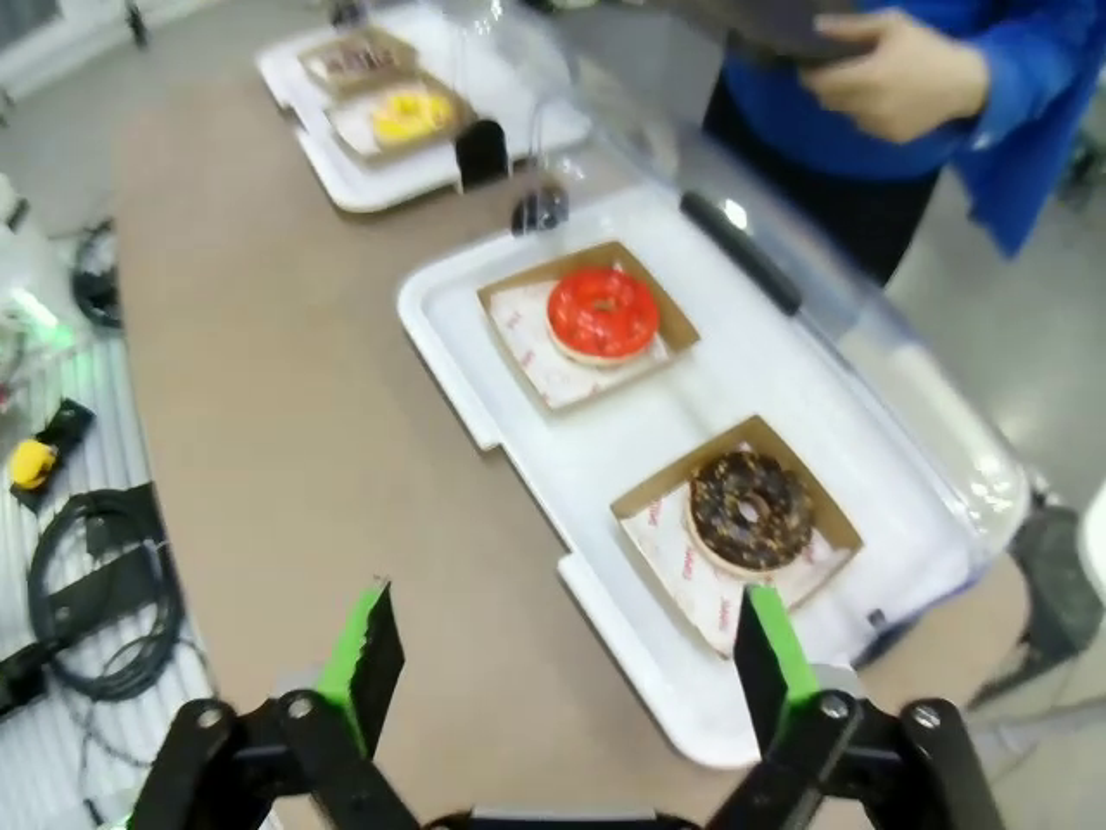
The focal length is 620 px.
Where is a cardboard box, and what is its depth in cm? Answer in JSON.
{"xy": [581, 381], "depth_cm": 50.0}
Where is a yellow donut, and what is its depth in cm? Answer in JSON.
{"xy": [408, 116], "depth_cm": 63.6}
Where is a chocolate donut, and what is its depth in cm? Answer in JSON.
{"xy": [750, 509], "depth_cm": 43.2}
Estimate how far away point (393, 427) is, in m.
0.480
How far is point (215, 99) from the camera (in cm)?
72.9
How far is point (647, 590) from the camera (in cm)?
41.7
